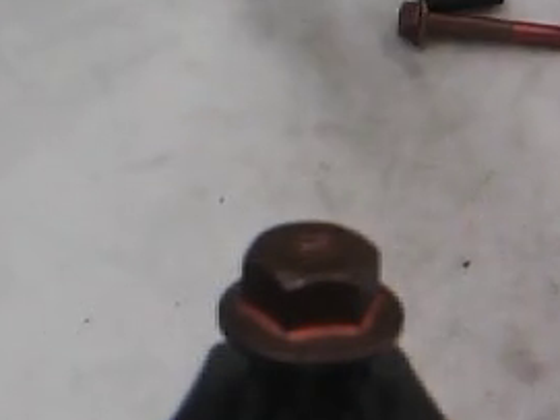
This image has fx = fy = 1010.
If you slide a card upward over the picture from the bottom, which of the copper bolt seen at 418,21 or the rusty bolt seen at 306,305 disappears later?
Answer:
the copper bolt
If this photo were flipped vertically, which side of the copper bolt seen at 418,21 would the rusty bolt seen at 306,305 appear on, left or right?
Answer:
left
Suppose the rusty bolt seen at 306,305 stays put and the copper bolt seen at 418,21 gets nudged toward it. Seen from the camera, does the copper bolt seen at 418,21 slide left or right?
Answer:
left
